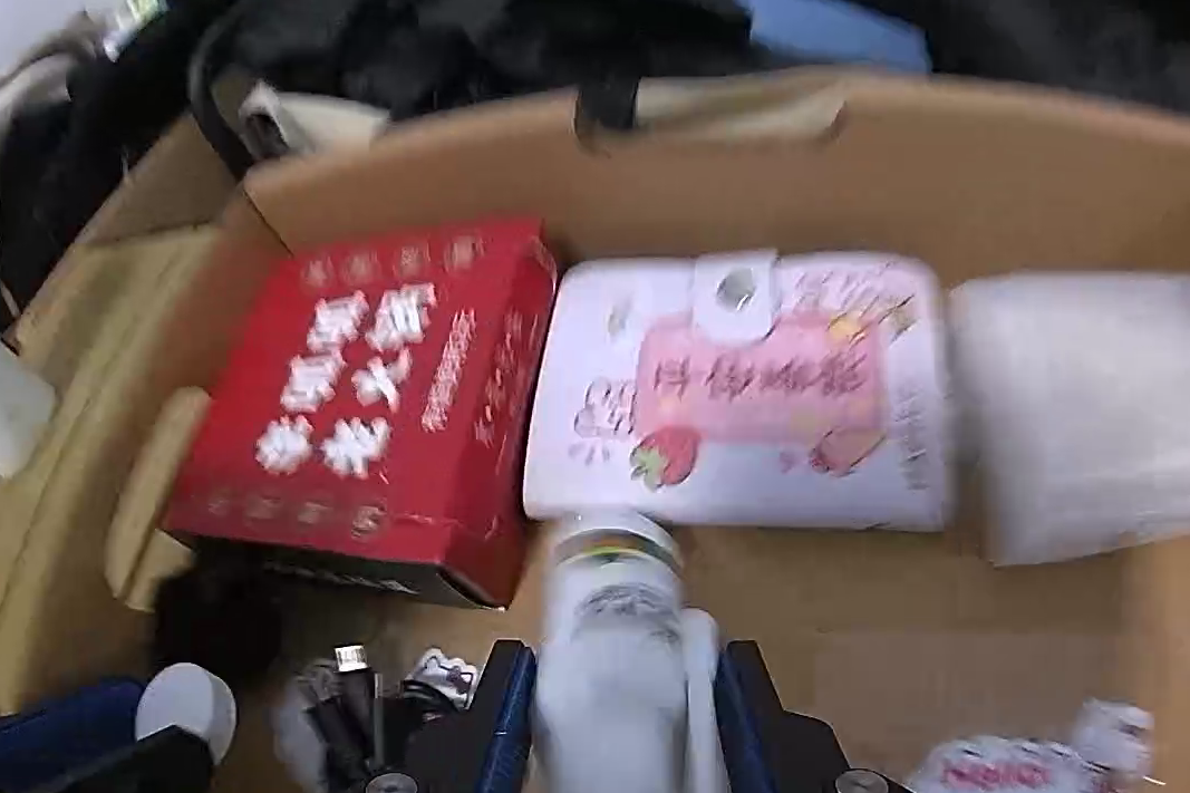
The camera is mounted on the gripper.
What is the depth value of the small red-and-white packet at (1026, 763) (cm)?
approx. 12.2 centimeters
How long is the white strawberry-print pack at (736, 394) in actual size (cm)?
approx. 10.2 centimeters
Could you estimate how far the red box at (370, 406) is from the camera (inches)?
approx. 6.6 inches
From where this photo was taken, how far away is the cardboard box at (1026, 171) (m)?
approx. 0.136 meters
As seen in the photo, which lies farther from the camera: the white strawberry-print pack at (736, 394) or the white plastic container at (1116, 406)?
the white strawberry-print pack
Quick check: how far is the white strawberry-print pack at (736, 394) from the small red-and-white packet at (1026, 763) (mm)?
approx. 109 millimeters
